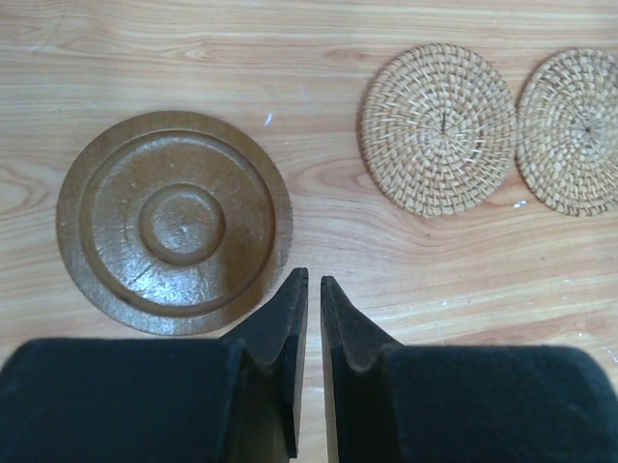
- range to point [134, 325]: 182 millimeters
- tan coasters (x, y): [439, 128]
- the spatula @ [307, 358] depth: Spatula not found
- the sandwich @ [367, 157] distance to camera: Not in view
